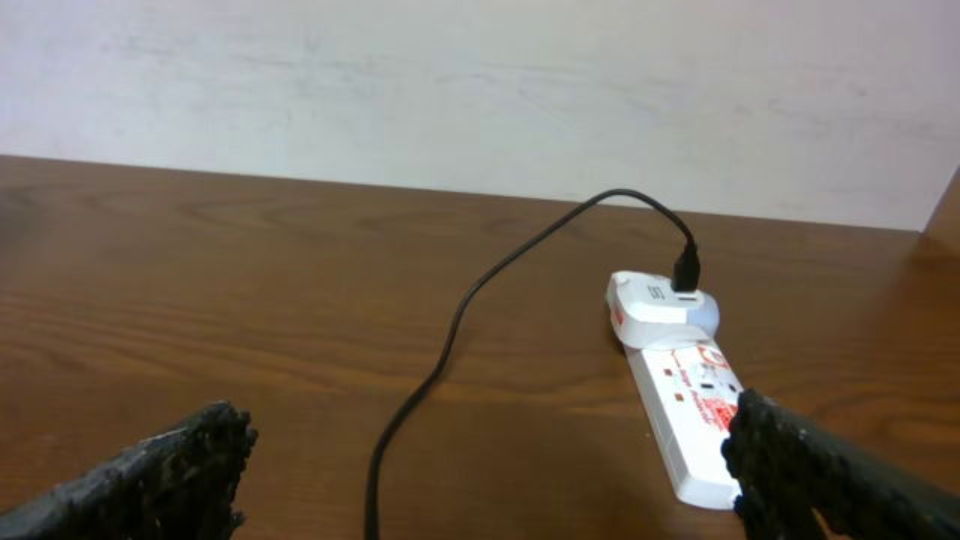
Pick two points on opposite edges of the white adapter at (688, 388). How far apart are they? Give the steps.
True span: about 15.5 cm
Edge pixels: (651, 275), (728, 507)
Apparent span = sqrt((728 - 651)^2 + (507 - 275)^2) = 244 px
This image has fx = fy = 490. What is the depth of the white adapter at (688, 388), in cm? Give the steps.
Distance from the camera = focal length * true span / apparent span = 490 * 15.5 / 244 = 31.1 cm
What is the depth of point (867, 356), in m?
0.39
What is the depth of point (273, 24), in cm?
52.6
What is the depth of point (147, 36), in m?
0.54
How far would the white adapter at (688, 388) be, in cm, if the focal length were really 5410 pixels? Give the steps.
Distance from the camera = focal length * true span / apparent span = 5410 * 15.5 / 244 = 343.7 cm
